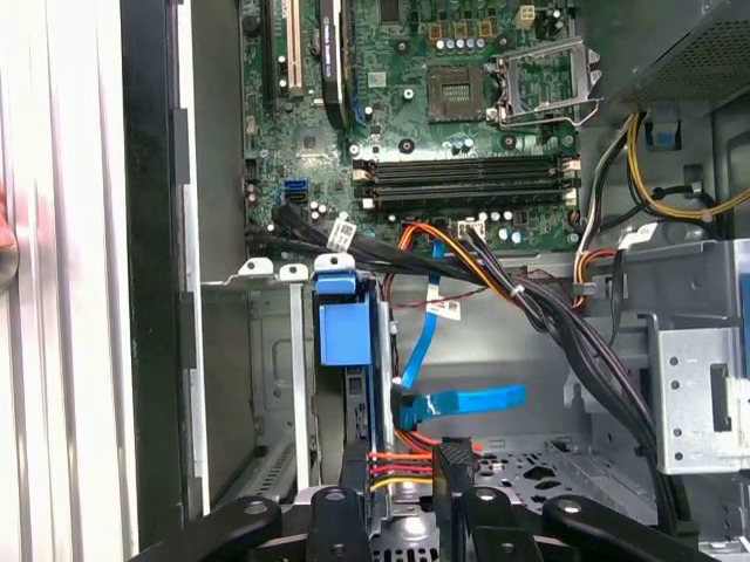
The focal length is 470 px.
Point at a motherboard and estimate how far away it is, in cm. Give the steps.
Position in the image: (383, 104)
Endpoints: (244, 125), (573, 125)
Apparent size = 573 - 244 = 329 px
Physical size ≈ 24.3 cm
Depth = focal length * physical size / apparent size = 470 * 24.3 / 329 = 34.7 cm
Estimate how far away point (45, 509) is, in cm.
36.6
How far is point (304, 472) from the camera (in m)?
0.20
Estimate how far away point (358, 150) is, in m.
0.34
